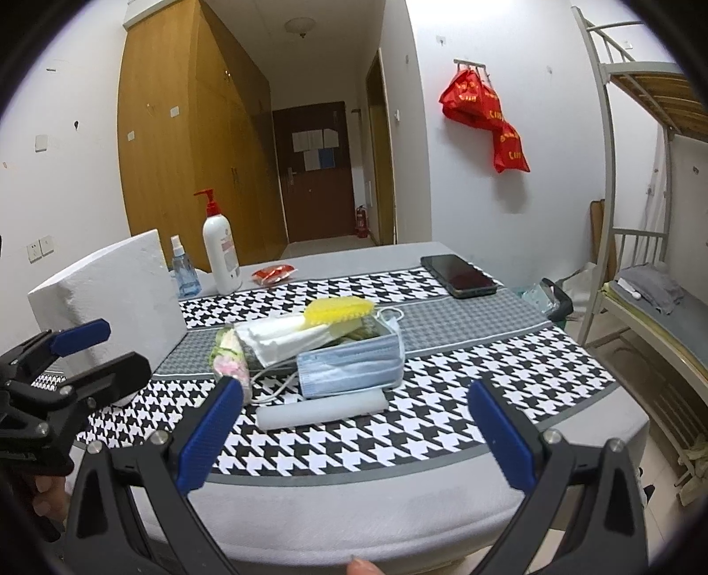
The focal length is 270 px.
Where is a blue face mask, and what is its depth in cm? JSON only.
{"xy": [367, 364], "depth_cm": 22.8}
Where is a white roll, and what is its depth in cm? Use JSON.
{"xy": [310, 412], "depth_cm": 20.3}
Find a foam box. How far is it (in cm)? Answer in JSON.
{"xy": [121, 284], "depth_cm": 22.3}
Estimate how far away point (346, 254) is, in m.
0.603
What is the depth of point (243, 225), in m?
2.066
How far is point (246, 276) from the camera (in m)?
0.547
